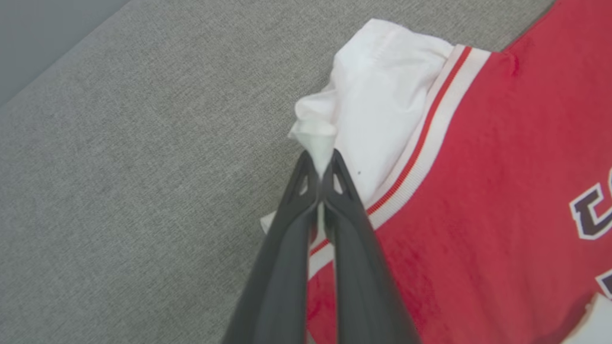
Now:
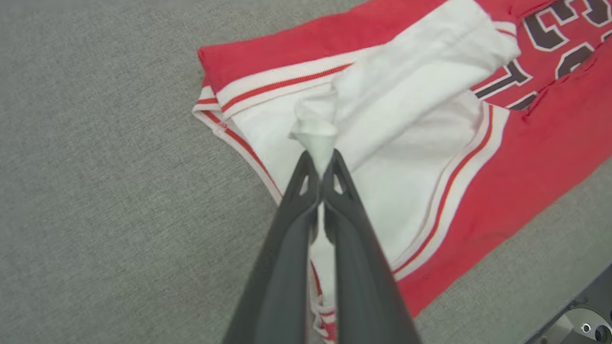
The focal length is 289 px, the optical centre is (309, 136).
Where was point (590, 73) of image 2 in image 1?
out of view
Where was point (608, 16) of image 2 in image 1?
out of view
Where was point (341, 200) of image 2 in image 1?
on the gripper
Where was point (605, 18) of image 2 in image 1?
out of view
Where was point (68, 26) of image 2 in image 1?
[139, 292]
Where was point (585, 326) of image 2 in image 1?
out of view
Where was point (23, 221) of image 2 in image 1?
out of view
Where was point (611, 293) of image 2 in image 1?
out of view
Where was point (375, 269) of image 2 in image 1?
on the gripper
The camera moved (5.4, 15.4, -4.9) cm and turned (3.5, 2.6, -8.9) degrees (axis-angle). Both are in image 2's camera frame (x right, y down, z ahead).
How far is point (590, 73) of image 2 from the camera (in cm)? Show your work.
Match in image 1: out of view, so can't triangulate
Estimated depth ~ 19.3 cm
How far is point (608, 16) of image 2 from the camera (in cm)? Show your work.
Match in image 1: out of view, so can't triangulate
Estimated depth ~ 20.4 cm
